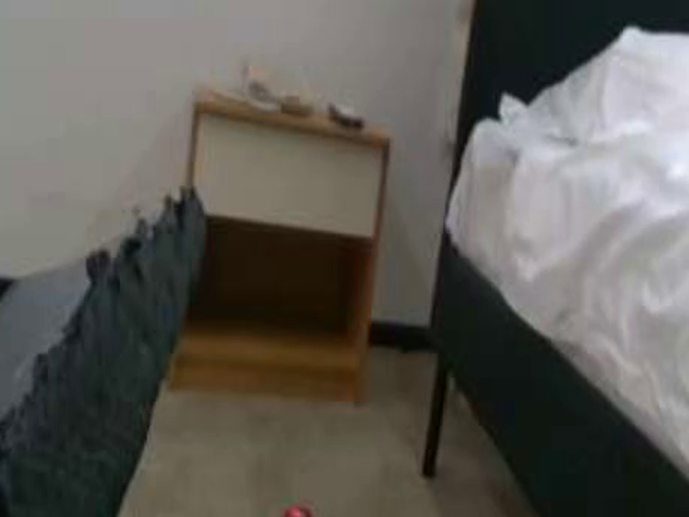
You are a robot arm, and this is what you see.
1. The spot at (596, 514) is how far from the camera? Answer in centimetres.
Roughly 74.7 cm.
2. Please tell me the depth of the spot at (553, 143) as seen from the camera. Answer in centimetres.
Roughly 97.4 cm.
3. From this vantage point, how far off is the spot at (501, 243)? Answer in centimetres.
Maybe 97.7 cm.
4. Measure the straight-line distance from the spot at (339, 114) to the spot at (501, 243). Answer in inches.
Just about 25.5 in.
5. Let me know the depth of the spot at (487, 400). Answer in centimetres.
The camera is 106.3 cm from the spot at (487, 400).
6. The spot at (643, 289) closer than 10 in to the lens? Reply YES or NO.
NO
